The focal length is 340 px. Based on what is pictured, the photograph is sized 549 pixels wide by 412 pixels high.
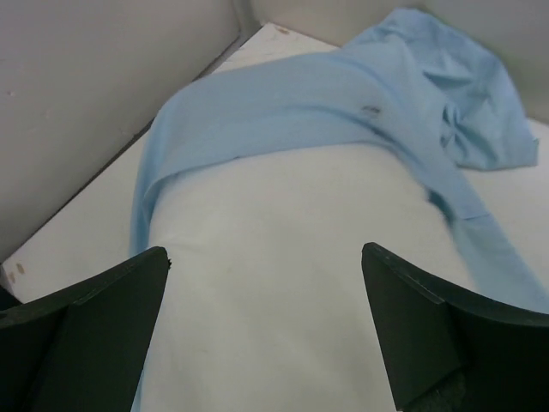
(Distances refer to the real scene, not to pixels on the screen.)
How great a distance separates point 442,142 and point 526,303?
0.704 ft

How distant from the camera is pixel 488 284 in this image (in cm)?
33.5

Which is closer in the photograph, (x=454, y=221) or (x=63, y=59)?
(x=454, y=221)

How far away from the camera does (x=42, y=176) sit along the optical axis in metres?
0.651

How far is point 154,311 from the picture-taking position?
5.21 inches

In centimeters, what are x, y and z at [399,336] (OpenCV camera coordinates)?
(3.9, 4.0, 10.5)

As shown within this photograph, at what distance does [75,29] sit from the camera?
0.564 metres

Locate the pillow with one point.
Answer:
(274, 283)

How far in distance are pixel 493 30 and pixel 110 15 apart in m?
0.595

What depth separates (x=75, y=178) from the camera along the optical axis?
0.701 m

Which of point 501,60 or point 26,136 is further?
point 26,136

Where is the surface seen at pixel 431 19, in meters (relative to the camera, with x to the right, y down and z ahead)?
(0.201, -0.244, 0.433)

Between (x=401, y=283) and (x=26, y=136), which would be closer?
(x=401, y=283)

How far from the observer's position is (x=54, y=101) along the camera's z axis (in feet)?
1.962

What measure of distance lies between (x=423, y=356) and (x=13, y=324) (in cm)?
9.5

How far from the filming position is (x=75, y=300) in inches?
3.37

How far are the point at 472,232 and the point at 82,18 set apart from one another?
0.667 m

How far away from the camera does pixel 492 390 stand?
6.3 centimetres

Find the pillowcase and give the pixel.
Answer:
(326,103)
